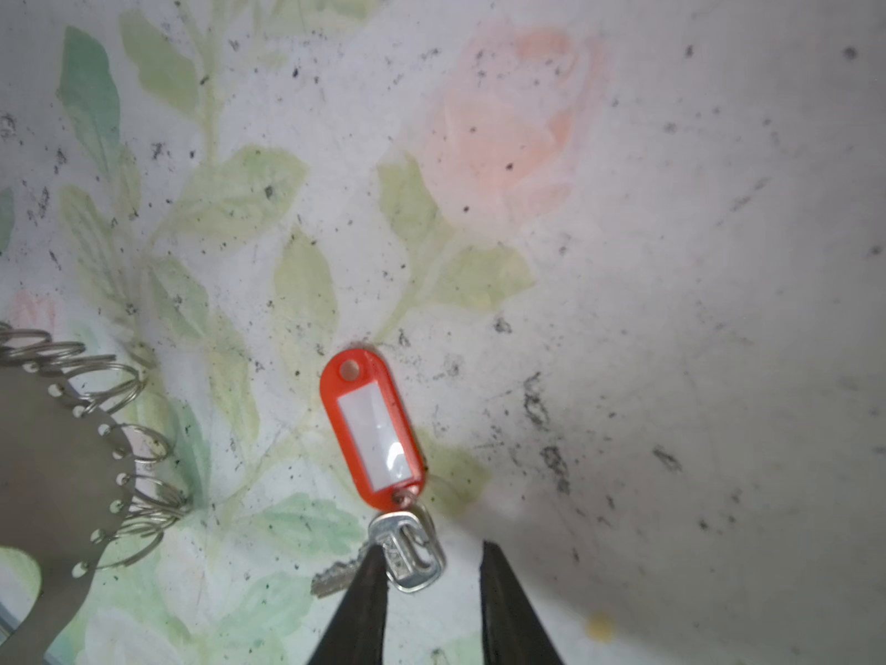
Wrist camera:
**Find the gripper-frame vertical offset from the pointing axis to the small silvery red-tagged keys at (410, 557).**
down: 0.021 meters

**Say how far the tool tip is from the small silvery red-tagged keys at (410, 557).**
approx 0.028 meters

